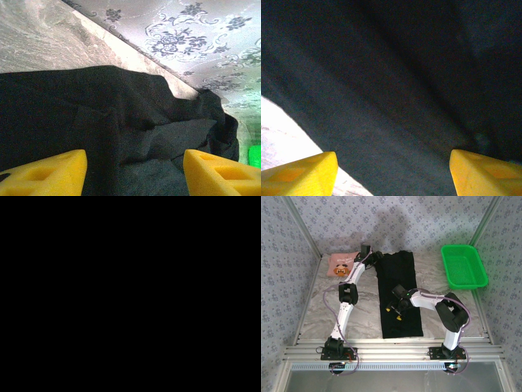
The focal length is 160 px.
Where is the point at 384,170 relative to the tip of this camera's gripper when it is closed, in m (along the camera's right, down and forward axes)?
(-0.008, 0.031, 0.051)

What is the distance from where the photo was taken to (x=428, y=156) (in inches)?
4.16

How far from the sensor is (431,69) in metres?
0.07

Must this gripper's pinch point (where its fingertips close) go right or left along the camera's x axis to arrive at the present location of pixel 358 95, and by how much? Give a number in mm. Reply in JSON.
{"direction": "left", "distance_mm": 21}

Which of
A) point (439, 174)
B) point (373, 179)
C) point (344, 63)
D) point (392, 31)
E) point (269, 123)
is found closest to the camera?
point (392, 31)

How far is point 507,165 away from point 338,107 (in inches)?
3.96

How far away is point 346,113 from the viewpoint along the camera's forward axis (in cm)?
11.2

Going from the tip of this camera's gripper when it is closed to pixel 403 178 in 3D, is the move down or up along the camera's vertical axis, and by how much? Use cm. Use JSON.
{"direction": "down", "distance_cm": 3.6}

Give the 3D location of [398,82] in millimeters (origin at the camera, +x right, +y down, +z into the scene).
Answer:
(3, -8, 79)

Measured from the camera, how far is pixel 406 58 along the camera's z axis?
0.227 ft

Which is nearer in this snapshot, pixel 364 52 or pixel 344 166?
pixel 364 52

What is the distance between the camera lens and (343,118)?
0.12 metres

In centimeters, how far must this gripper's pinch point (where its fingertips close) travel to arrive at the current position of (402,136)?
1.6

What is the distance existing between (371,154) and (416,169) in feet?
0.13

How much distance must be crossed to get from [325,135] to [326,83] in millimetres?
66

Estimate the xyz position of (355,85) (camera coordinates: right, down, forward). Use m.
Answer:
(-0.021, -0.007, 0.091)

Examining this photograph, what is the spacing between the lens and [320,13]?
71 millimetres

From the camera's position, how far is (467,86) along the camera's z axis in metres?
0.07

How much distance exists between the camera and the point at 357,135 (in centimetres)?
12.4

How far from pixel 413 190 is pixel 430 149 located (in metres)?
0.07

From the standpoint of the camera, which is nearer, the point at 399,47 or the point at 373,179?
the point at 399,47

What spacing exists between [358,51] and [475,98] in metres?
0.06

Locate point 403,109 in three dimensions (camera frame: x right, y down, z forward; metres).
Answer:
(0.006, 0.006, 0.088)

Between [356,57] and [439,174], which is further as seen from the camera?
[439,174]

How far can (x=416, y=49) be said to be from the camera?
65mm

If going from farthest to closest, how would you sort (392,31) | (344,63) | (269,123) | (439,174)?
(269,123)
(439,174)
(344,63)
(392,31)

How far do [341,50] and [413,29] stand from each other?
0.04 meters
